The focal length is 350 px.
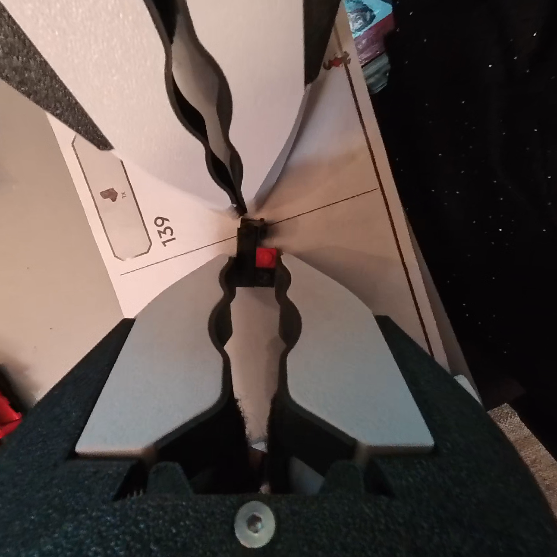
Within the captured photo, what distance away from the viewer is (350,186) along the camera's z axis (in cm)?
14.8

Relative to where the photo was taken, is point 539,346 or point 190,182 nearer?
point 190,182

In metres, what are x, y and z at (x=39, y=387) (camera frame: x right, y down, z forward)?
(-0.107, 0.048, 0.147)

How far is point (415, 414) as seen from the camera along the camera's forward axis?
0.071m

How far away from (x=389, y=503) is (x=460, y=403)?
0.099 ft

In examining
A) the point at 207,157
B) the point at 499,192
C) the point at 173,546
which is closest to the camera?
the point at 173,546

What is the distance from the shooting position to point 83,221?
14.2 cm

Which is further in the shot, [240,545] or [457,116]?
[457,116]

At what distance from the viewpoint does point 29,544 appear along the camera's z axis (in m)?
0.049

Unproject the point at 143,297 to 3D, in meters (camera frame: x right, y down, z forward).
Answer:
(-0.059, 0.008, 0.146)

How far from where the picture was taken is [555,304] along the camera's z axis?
0.190 m

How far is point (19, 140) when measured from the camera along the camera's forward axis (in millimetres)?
137

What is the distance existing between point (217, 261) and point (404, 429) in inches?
3.07

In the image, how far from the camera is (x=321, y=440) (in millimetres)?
68

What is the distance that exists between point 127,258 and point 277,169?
0.242 ft

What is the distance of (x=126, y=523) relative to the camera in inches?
1.90

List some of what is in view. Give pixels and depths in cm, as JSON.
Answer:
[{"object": "open instruction booklet", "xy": [93, 227], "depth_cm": 14.2}, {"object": "small black-and-red sub-assembly", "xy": [255, 257], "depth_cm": 14.1}]

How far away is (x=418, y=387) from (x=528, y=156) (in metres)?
0.155
